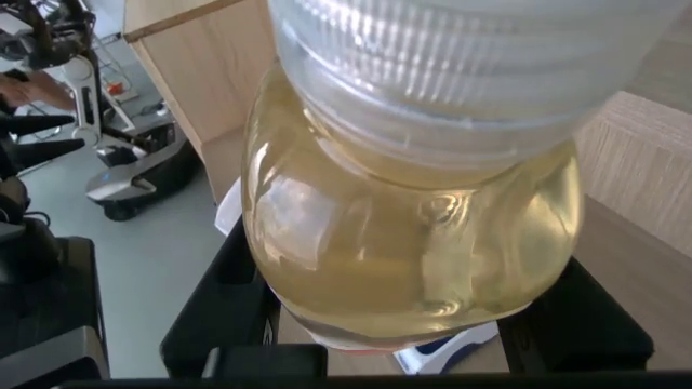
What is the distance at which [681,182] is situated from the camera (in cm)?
37.1

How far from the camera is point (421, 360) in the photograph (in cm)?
32.6

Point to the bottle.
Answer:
(421, 238)

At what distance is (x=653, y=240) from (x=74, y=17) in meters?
2.127

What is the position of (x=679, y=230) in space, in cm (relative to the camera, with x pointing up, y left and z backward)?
(-4.3, -37.8, -39.6)

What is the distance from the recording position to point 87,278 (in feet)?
1.688

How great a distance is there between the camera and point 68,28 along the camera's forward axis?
4.819ft

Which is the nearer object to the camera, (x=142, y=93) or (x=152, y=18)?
(x=152, y=18)

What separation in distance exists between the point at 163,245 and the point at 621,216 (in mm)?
1747

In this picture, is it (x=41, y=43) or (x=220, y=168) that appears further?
(x=41, y=43)

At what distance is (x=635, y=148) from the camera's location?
1.307ft

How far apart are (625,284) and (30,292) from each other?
754mm

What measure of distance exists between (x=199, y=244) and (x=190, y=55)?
3.693 feet

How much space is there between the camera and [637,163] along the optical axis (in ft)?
1.325

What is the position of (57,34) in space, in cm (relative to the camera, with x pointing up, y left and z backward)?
(62.5, 112.9, -137.5)

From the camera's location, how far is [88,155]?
2470 millimetres

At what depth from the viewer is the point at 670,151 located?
361 millimetres

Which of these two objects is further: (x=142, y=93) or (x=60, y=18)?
(x=142, y=93)
